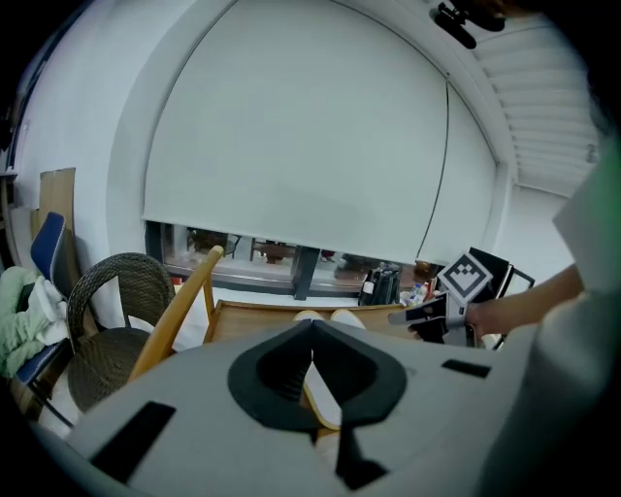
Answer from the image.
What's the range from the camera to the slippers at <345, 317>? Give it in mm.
Approximately 377 mm
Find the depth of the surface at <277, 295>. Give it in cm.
Approximately 88 cm
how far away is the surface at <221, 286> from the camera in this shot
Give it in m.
Approximately 0.79 m
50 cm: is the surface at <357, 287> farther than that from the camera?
Yes
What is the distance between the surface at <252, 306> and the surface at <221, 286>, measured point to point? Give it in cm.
Approximately 58 cm
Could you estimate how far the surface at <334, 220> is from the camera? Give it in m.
Approximately 0.73 m
